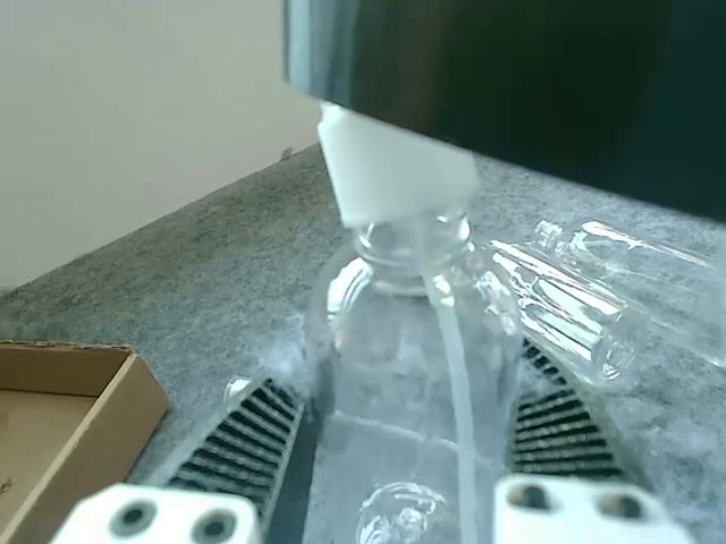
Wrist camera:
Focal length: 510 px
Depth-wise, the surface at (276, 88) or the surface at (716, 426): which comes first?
the surface at (716, 426)

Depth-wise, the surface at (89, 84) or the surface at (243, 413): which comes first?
the surface at (243, 413)

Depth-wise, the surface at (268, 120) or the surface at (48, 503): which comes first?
the surface at (48, 503)

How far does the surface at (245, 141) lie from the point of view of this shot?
475 mm

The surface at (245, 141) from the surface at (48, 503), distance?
342 mm

